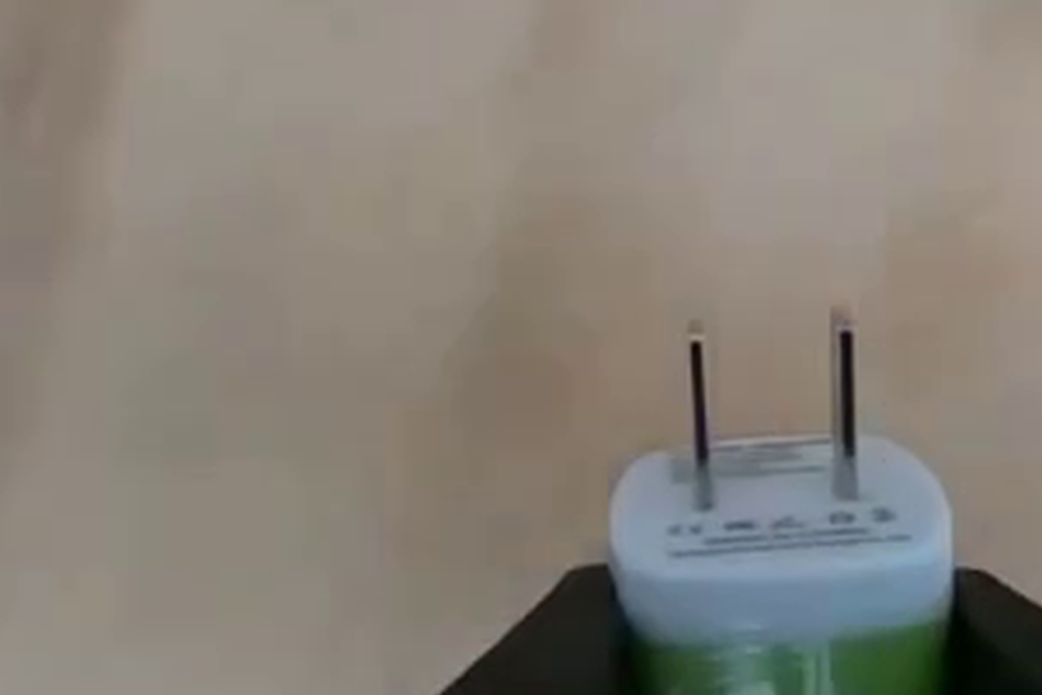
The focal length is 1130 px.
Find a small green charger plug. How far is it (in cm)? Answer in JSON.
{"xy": [783, 658], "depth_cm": 8.8}
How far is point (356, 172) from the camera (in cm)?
13.0
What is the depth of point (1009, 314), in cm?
14.2
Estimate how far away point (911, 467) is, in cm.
10.0
